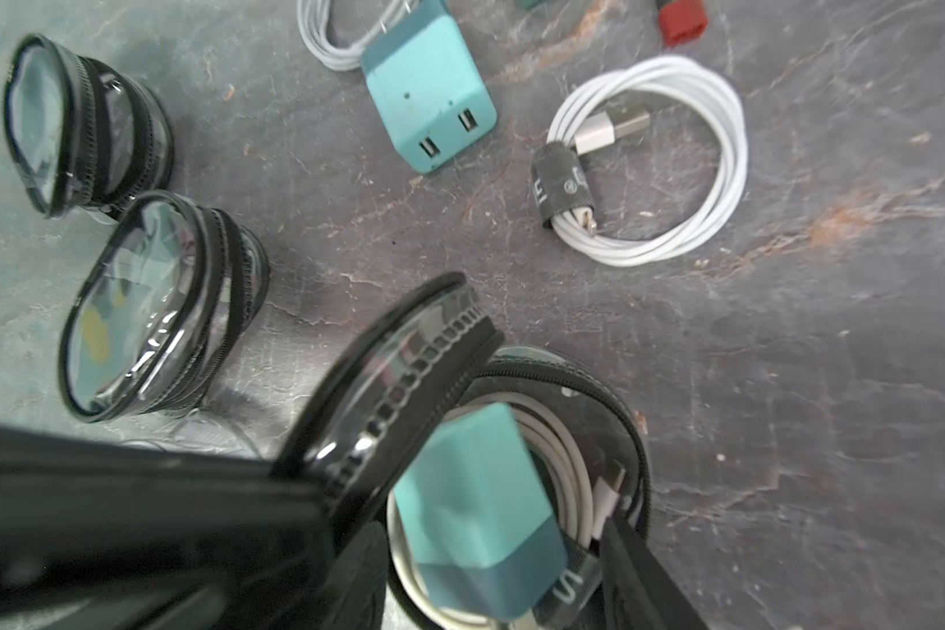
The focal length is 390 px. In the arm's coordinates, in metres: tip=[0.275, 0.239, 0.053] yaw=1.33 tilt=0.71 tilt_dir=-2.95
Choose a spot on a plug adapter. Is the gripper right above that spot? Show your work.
Plug adapter: at (429, 101)
Spot straight below the gripper: (533, 508)
Gap right in the picture ~ -0.032 m
Gap up in the picture ~ 0.137 m
Picture right, in the arm's axes = (cos(yaw), sin(yaw)) = (cos(1.33), sin(1.33)) = (0.238, 0.971)
Picture up, in the arm's axes = (-sin(yaw), cos(yaw)) = (-0.971, 0.238)
Move = gap right * picture right + gap up * picture up = -0.032 * (0.238, 0.971) + 0.137 * (-0.971, 0.238) = (-0.141, 0.002) m
New position = tip + move = (0.275, 0.239) + (-0.141, 0.002) = (0.134, 0.241) m
Distance to move = sqrt((-0.141)**2 + 0.002**2) = 0.141 m
Lined up (within 0.02 m)? 0.141 >= 0.02, so no
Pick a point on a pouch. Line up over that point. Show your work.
Pouch: at (381, 382)
Spot straight below the gripper: (533, 508)
Gap right in the picture ~ -0.005 m
Gap up in the picture ~ 0.037 m
Picture right, in the arm's axes = (cos(yaw), sin(yaw)) = (cos(1.33), sin(1.33)) = (0.238, 0.971)
Picture up, in the arm's axes = (-sin(yaw), cos(yaw)) = (-0.971, 0.238)
Move = gap right * picture right + gap up * picture up = -0.005 * (0.238, 0.971) + 0.037 * (-0.971, 0.238) = (-0.037, 0.004) m
New position = tip + move = (0.275, 0.239) + (-0.037, 0.004) = (0.238, 0.243) m
Distance to move = sqrt((-0.037)**2 + 0.004**2) = 0.037 m
Already lined up (within 0.02 m)? 0.037 >= 0.02, so no
